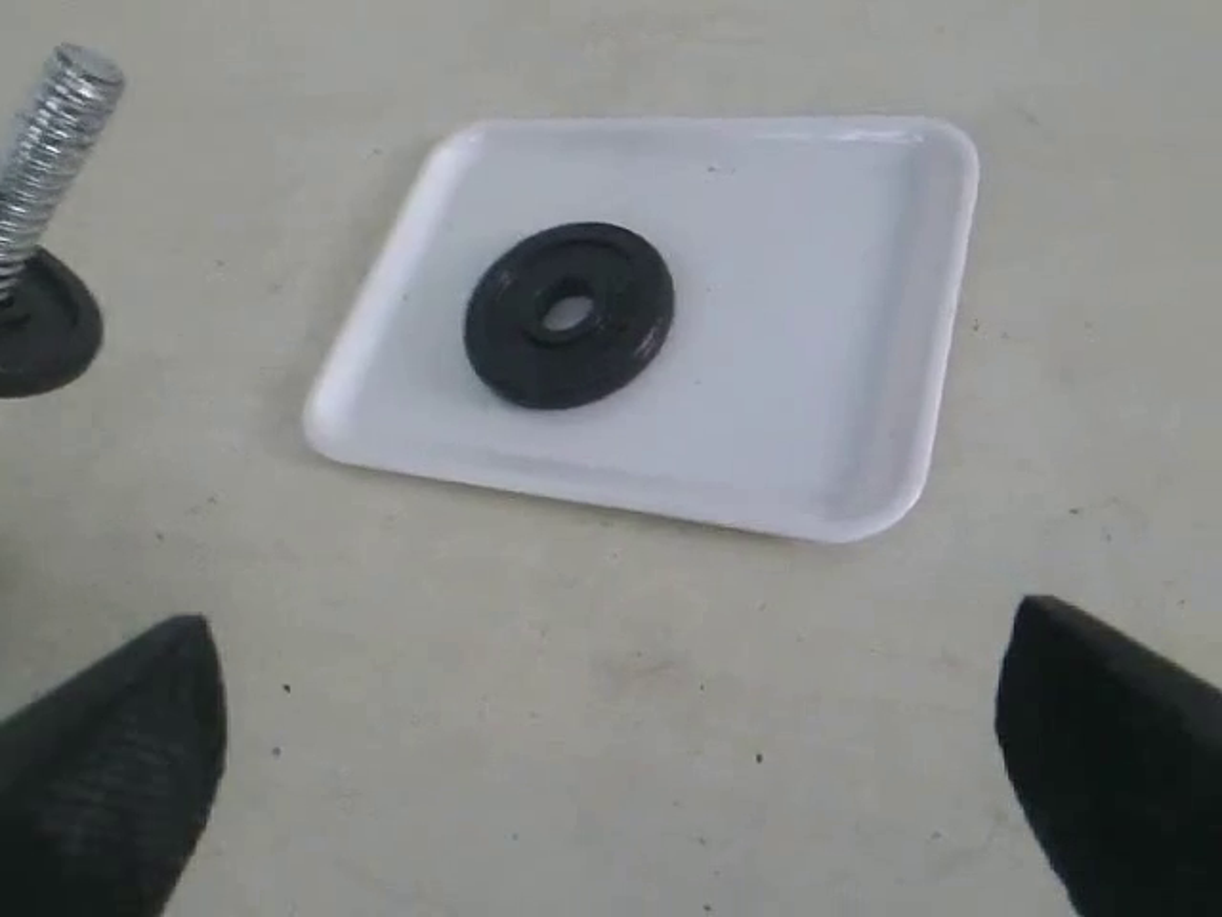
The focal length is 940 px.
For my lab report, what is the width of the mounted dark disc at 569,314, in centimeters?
9.0 centimeters.
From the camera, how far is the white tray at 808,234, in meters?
0.392 meters.
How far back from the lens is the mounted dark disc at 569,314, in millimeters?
404 millimeters.
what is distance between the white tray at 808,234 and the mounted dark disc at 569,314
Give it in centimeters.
10.5 centimeters.
